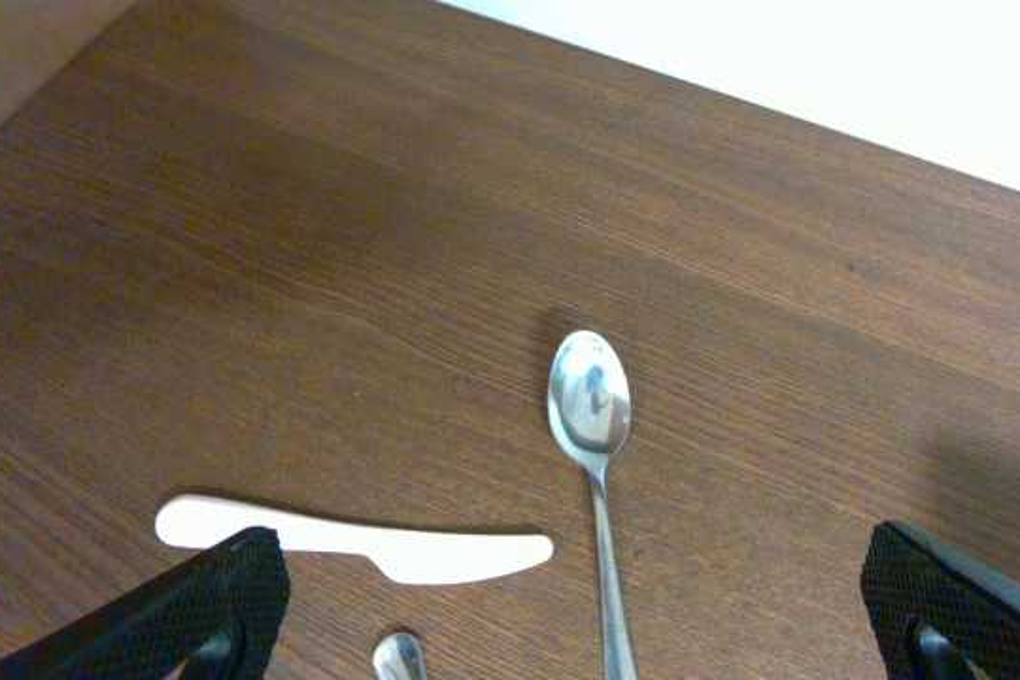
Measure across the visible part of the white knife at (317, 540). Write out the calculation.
True size ≈ 17.3 cm
Endpoints: (155, 522), (534, 566)
Apparent size = √((534 - 155)² + (566 - 522)²) = 382 px
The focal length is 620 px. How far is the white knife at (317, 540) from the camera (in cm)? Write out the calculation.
Depth = focal length · true size / apparent size = 620 · 17.3 / 382 = 28.1 cm
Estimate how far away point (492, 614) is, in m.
0.269
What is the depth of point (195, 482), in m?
0.287
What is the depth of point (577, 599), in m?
0.273
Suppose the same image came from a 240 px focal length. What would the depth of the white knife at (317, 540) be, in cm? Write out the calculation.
Depth = focal length · true size / apparent size = 240 · 17.3 / 382 = 10.9 cm
